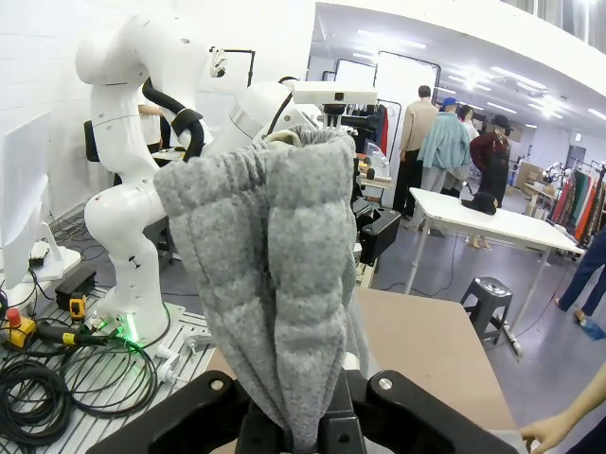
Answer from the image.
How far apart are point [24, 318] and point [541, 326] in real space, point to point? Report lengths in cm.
329.2 cm

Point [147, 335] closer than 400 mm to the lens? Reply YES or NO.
NO

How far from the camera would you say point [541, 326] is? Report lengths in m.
2.361 m

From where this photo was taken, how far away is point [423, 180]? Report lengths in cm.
381.2 cm

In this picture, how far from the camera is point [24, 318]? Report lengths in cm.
65.4 cm

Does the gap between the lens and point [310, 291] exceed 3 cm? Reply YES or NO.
YES

